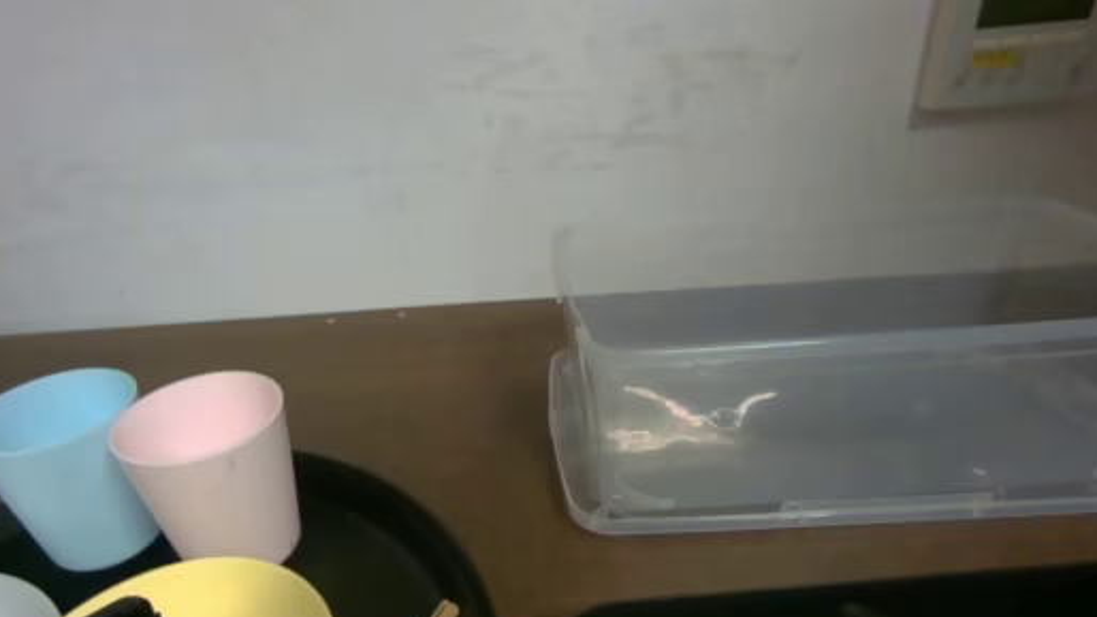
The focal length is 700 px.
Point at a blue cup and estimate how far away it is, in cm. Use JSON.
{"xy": [71, 487], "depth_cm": 32.0}
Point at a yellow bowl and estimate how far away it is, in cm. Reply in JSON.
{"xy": [231, 600], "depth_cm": 28.4}
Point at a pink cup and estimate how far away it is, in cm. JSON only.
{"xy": [203, 498], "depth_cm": 29.7}
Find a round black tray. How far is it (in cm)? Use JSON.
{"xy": [378, 556], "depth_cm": 33.8}
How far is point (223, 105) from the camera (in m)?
0.555
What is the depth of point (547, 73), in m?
0.546
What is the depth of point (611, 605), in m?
0.252
